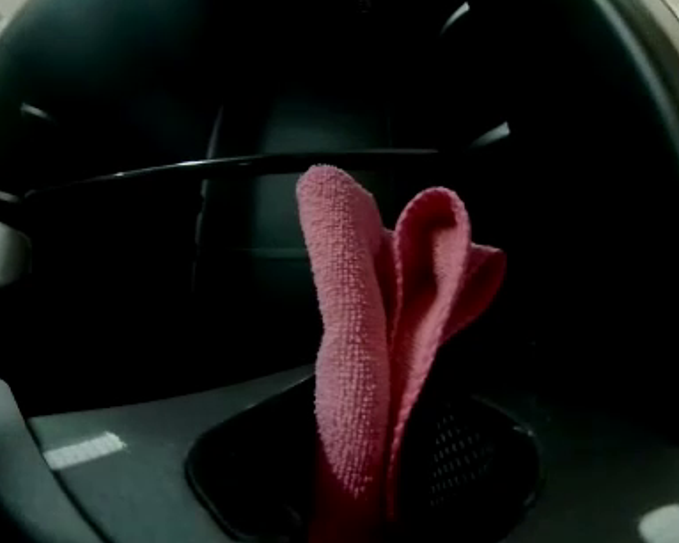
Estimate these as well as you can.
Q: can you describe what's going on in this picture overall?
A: a pinkish-red textured cloth is sticking up near the middle of the view, in front of a dark, shiny background. there's a grey surface at the bottom with a black patch around the base of the cloth. a few bright reflections show up here and there.
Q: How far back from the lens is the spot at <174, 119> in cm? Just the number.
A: 32.5
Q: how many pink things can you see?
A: just one
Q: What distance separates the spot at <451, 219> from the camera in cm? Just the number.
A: 8.3
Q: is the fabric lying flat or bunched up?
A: it's bunched up and folded, with its ends poking upward.
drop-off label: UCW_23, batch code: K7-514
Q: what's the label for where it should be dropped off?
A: the drop-off label is UCW_23.
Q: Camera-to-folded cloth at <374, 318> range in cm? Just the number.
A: 7.6
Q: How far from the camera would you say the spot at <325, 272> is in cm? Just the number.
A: 7.8
